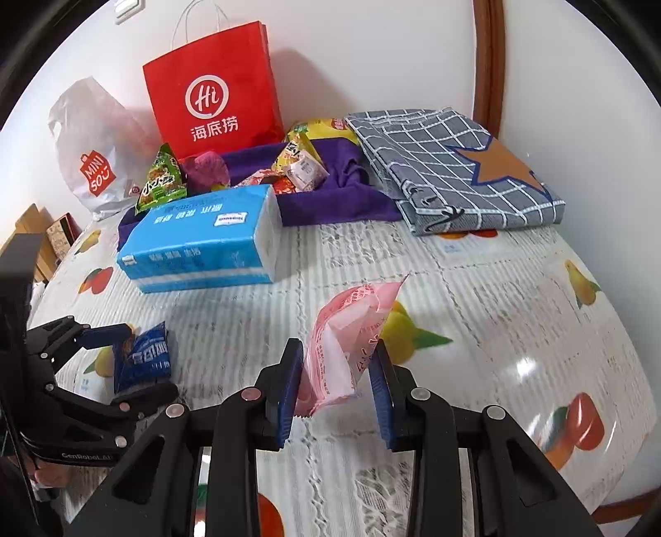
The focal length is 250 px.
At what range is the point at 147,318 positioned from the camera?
0.638 ft

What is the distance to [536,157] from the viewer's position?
1.145 ft

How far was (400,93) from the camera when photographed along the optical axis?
0.430m

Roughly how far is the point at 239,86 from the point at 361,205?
0.304m

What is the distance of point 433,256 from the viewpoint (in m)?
0.224

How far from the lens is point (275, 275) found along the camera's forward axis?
0.727ft

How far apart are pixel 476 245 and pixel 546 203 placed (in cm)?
15.2

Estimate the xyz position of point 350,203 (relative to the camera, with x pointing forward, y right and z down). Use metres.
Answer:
(0.254, 0.015, -0.081)

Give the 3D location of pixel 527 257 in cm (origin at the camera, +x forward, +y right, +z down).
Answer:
(21.7, 20.6, -2.6)

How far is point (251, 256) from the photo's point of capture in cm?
18.5

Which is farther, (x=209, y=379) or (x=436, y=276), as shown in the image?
(x=436, y=276)

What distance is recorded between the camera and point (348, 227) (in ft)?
0.859

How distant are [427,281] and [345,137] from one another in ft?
1.073

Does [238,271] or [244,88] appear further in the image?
[244,88]

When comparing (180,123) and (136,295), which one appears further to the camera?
(180,123)

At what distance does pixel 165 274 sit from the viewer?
0.641 feet

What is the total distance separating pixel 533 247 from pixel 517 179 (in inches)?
4.69

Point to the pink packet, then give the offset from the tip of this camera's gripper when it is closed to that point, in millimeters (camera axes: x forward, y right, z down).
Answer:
[351, 335], offset (-37, 5, -17)
